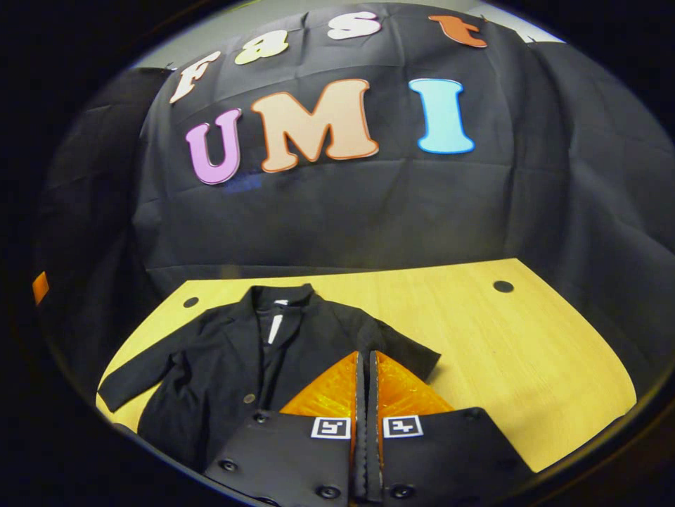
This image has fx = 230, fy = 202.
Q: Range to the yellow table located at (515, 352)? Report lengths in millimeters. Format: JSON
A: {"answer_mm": 272}
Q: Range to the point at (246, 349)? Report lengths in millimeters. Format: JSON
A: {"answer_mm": 376}
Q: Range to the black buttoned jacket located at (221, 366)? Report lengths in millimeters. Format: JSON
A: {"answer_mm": 332}
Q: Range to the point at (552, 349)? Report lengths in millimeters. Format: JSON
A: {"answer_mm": 241}
